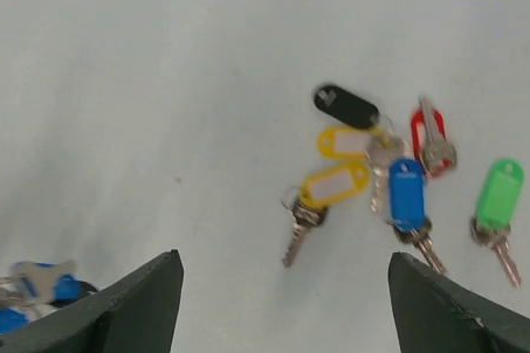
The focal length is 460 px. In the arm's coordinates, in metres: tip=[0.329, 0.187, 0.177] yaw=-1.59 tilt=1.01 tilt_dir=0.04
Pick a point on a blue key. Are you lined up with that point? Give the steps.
Blue key: at (406, 172)
Spot straight below the gripper: (310, 261)
Offset right in the image ≈ 0.065 m
Offset up in the image ≈ 0.058 m
Image right, in the arm's axes = (cos(yaw), sin(yaw)) = (cos(-1.59), sin(-1.59)) = (-0.019, -1.000)
Image up, in the arm's axes = (-sin(yaw), cos(yaw)) = (1.000, -0.019)
Move = offset right · image right + offset up · image up = 0.065 · (-0.019, -1.000) + 0.058 · (1.000, -0.019) = (0.057, -0.066) m
Target = tip + move = (0.329, 0.187) + (0.057, -0.066) = (0.386, 0.121) m
Length of the move = √(0.057² + (-0.066)²) = 0.087 m
Lined up (within 0.02 m)? 0.087 ≥ 0.02, so no
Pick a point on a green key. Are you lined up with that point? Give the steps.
Green key: at (497, 201)
Spot straight below the gripper: (310, 261)
Offset right in the image ≈ 0.124 m
Offset up in the image ≈ 0.038 m
Image right, in the arm's axes = (cos(yaw), sin(yaw)) = (cos(-1.59), sin(-1.59)) = (-0.019, -1.000)
Image up, in the arm's axes = (-sin(yaw), cos(yaw)) = (1.000, -0.019)
Move = offset right · image right + offset up · image up = 0.124 · (-0.019, -1.000) + 0.038 · (1.000, -0.019) = (0.036, -0.125) m
Target = tip + move = (0.329, 0.187) + (0.036, -0.125) = (0.365, 0.062) m
Length of the move = √(0.036² + (-0.125)²) = 0.130 m
Lined up (within 0.02 m)? 0.130 ≥ 0.02, so no
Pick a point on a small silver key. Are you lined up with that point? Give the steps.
Small silver key: at (308, 217)
Spot straight below the gripper: (310, 261)
Offset right in the image ≈ -0.001 m
Offset up in the image ≈ 0.029 m
Image right, in the arm's axes = (cos(yaw), sin(yaw)) = (cos(-1.59), sin(-1.59)) = (-0.019, -1.000)
Image up, in the arm's axes = (-sin(yaw), cos(yaw)) = (1.000, -0.019)
Move = offset right · image right + offset up · image up = -0.001 · (-0.019, -1.000) + 0.029 · (1.000, -0.019) = (0.029, 0.000) m
Target = tip + move = (0.329, 0.187) + (0.029, 0.000) = (0.358, 0.187) m
Length of the move = √(0.029² + 0.000²) = 0.029 m
Lined up (within 0.02 m)? 0.029 ≥ 0.02, so no
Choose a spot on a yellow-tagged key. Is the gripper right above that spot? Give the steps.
Yellow-tagged key: at (344, 180)
Spot straight below the gripper: (310, 261)
Offset right in the image ≈ 0.024 m
Offset up in the image ≈ 0.054 m
Image right, in the arm's axes = (cos(yaw), sin(yaw)) = (cos(-1.59), sin(-1.59)) = (-0.019, -1.000)
Image up, in the arm's axes = (-sin(yaw), cos(yaw)) = (1.000, -0.019)
Move = offset right · image right + offset up · image up = 0.024 · (-0.019, -1.000) + 0.054 · (1.000, -0.019) = (0.054, -0.025) m
Target = tip + move = (0.329, 0.187) + (0.054, -0.025) = (0.383, 0.162) m
Length of the move = √(0.054² + (-0.025)²) = 0.060 m
Lined up (within 0.02 m)? 0.060 ≥ 0.02, so no
